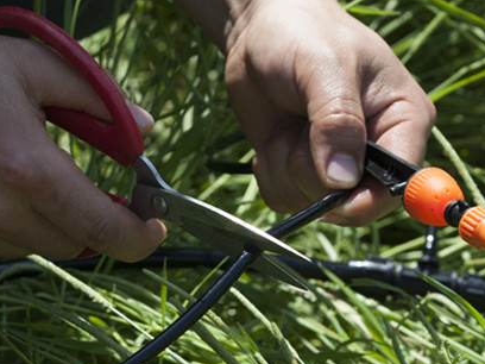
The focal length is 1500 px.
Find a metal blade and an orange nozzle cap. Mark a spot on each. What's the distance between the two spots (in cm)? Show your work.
Metal blade: at (199, 217), depth ≈ 63.2 cm
Orange nozzle cap: at (430, 195), depth ≈ 61.9 cm
Offset across the image ≈ 9.7 cm
Depth offset = 63.2 − 61.9 = 1.3 cm
Total distance = √(offset across the image² + depth offset²) = √(9.7² + 1.3²) = 9.8 cm
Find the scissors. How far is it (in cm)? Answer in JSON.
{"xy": [132, 149], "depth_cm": 64.2}
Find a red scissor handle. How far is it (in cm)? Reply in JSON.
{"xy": [98, 77], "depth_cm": 63.0}
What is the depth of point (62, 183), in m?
0.606
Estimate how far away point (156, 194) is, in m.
0.635
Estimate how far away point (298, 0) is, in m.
0.697
